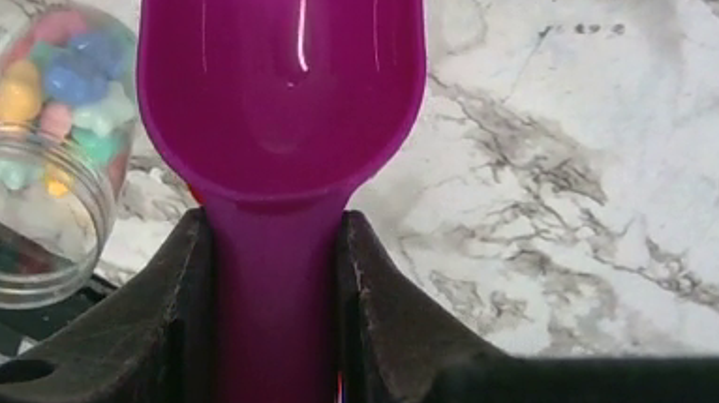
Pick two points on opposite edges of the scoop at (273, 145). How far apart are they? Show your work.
True size: about 4.5 cm
Edge pixels: (156, 145), (398, 145)
Apparent size = 398 - 156 = 242 px
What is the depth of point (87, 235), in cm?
24.7
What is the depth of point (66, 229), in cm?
24.7
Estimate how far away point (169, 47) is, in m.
0.15
